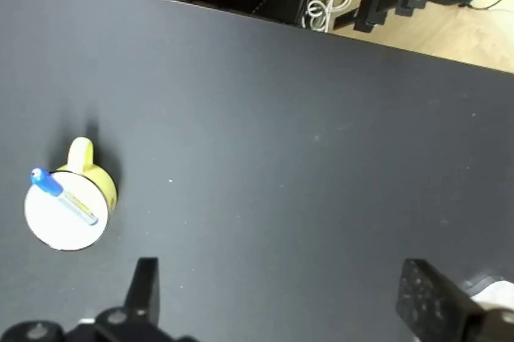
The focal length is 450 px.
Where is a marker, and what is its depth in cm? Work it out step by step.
Pixel: (41, 179)
Opposite edges: (32, 171), (98, 220)
Apparent size = sqrt((98 - 32)^2 + (220 - 171)^2) = 82 px
True size ≈ 8.8 cm
Distance = focal length * true size / apparent size = 450 * 8.8 / 82 = 48.3 cm
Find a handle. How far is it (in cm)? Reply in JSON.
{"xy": [80, 153], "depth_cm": 50.8}
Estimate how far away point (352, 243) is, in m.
0.614
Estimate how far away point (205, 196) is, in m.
0.592
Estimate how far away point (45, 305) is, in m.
0.641
